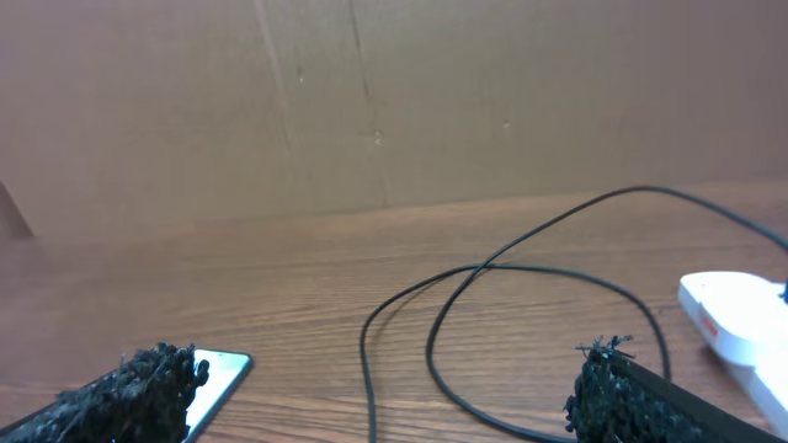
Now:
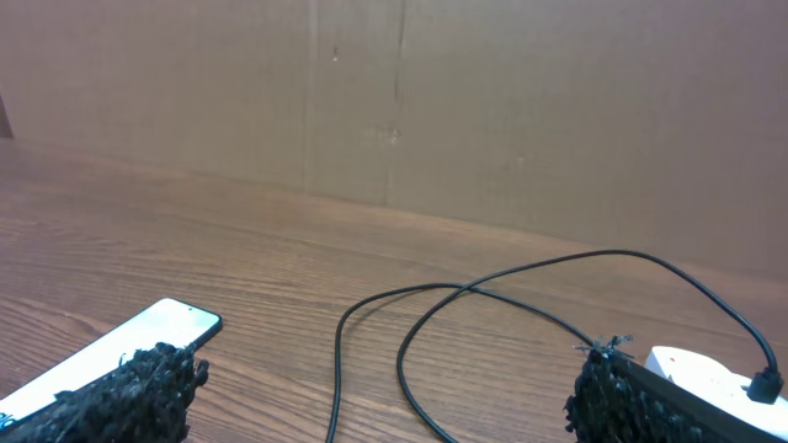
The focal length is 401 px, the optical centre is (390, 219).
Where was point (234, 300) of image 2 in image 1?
[261, 336]
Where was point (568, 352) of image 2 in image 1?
[596, 304]
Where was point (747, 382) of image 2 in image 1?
[782, 289]
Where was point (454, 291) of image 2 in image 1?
[471, 272]
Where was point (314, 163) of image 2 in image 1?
[309, 183]
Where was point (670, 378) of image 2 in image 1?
[704, 305]
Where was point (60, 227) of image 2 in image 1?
[89, 307]
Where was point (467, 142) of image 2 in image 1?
[449, 123]
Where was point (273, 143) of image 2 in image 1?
[266, 175]
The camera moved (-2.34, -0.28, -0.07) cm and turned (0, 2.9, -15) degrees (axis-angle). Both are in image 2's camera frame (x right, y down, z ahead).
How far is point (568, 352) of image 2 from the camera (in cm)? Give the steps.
In image 1: (596, 304)
Lens distortion: small
Without the rotation = (596, 304) rotated by (0, -2.9, 15) degrees = (543, 349)
Shift in x = 543 - 568 = -25 px
Pixels from centre = 543 - 390 = 153 px
Depth = (focal length × move right - pixels from centre × move ahead) / shift = (401 × (-2.34) - 153 × (-0.07)) / (-25) = (-938.34 - (-10.71)) / (-25) = -927.63 / (-25) = 37.1 cm
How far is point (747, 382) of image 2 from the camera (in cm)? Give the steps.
In image 1: (782, 289)
Lens distortion: small
Without the rotation = (782, 289) rotated by (0, -2.9, 15) degrees = (715, 378)
Shift in x = 715 - 747 = -32 px
Pixels from centre = 715 - 390 = 325 px
Depth = (focal length × move right - pixels from centre × move ahead) / shift = (401 × (-2.34) - 325 × (-0.07)) / (-32) = (-938.34 - (-22.75)) / (-32) = -915.59 / (-32) = 28.6 cm
